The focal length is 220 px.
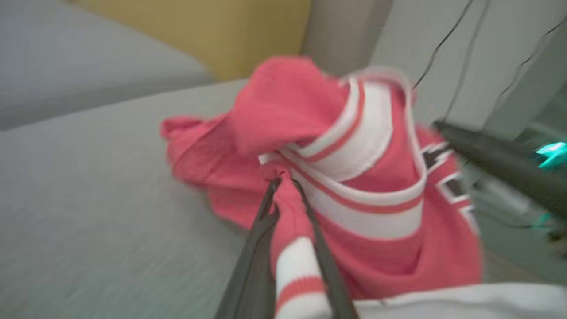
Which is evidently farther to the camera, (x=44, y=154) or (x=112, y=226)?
(x=44, y=154)

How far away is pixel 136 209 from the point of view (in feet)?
0.486

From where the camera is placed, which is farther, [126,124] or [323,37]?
[323,37]

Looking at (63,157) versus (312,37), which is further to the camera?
(312,37)

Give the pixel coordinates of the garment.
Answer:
[354, 177]

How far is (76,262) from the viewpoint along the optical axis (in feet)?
0.380

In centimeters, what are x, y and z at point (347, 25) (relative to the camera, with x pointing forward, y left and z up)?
(68.6, -20.8, 46.3)

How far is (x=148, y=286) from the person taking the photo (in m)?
0.115

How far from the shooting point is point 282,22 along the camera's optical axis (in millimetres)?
644

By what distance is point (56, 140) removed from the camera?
190 millimetres

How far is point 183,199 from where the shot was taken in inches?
6.41

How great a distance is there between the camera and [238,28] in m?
0.549

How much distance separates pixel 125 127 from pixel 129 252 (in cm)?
15.4

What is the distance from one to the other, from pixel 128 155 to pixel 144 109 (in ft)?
0.341

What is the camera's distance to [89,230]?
5.14 inches

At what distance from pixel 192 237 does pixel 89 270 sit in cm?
5.5

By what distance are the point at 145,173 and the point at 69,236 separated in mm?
64

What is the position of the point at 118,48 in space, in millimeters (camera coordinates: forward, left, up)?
(471, 372, 274)
